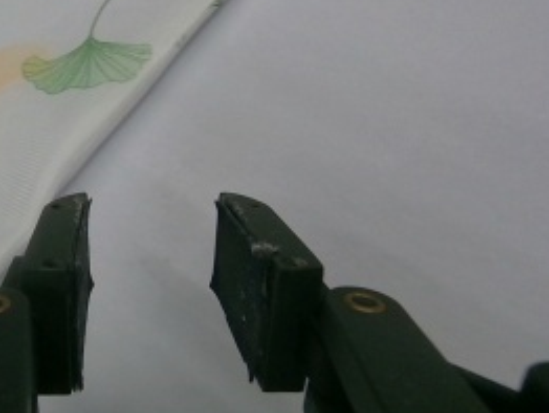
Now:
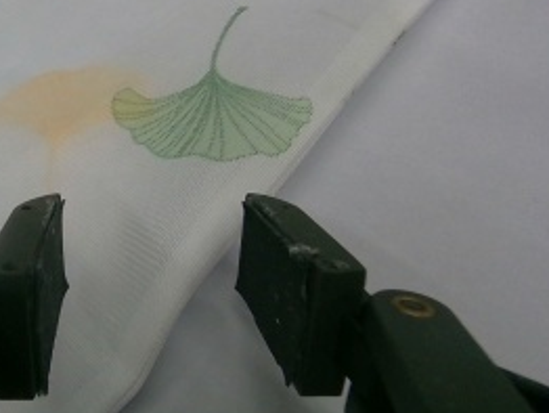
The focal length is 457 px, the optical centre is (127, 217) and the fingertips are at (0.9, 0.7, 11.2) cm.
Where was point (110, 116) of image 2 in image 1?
[20, 75]
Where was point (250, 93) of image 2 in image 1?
[110, 45]
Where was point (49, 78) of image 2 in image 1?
out of view
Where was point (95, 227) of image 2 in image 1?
[5, 149]
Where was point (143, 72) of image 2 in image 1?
[44, 44]
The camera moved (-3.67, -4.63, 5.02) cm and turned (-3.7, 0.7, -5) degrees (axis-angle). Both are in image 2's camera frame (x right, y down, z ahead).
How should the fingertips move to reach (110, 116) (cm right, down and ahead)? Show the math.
Match in image 1: (20, 75)
Lens distortion: small
Without the rotation = (20, 75) rotated by (3.7, -0.7, 5) degrees = (26, 32)
Shift in x = 26 − 110 = -84 px
Pixels from centre = 26 − 127 = -101 px
Depth = (focal length × move right − pixels from centre × move ahead) / shift = (457 × (-3.67) − (-101) × 5.02) / (-84) = (-1677.19 − (-507.02)) / (-84) = -1170.17 / (-84) = 13.9 cm
Right of the camera = (x − centre x) × depth / focal length = (110 − 127) × 13.9 / 457 = -0.5 cm
Down from the camera = (y − centre y) × depth / focal length = (116 − 217) × 13.9 / 457 = -3.1 cm
From the fingertips = (right, down, depth) − fingertips = (-0.5, -3.1, 13.9) − (0.9, 0.7, 11.2) = (-1.4, -3.8, 2.7) cm
If I closed now, would that point be between the fingertips? no
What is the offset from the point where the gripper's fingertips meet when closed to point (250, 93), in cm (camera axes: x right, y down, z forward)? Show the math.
Match in image 1: (110, 45)
Lens distortion: small
Without the rotation = (110, 45) rotated by (3.7, -0.7, 5) degrees = (121, 9)
Shift in x = 121 − 250 = -129 px
Pixels from centre = 121 − 127 = -6 px
Depth = (focal length × move right − pixels from centre × move ahead) / shift = (457 × (-3.67) − (-6) × 5.02) / (-129) = (-1677.19 − (-30.12)) / (-129) = -1647.07 / (-129) = 12.8 cm
Right of the camera = (x − centre x) × depth / focal length = (250 − 127) × 12.8 / 457 = 3.4 cm
Down from the camera = (y − centre y) × depth / focal length = (93 − 217) × 12.8 / 457 = -3.5 cm
From the fingertips = (right, down, depth) − fingertips = (3.4, -3.5, 12.8) − (0.9, 0.7, 11.2) = (2.5, -4.2, 1.6) cm
If I closed now, would that point be between the fingertips? no
